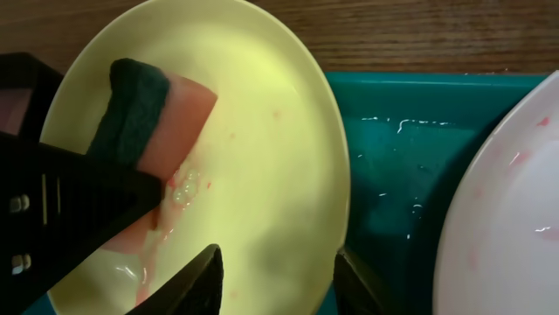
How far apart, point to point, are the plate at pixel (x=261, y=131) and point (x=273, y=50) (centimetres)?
Approx. 3.7 cm
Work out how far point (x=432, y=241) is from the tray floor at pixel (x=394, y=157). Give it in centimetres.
Approx. 3.7 cm
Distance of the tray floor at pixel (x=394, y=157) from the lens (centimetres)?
Approx. 12.5 cm
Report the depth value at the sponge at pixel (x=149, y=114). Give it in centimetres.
Approx. 13.1 cm
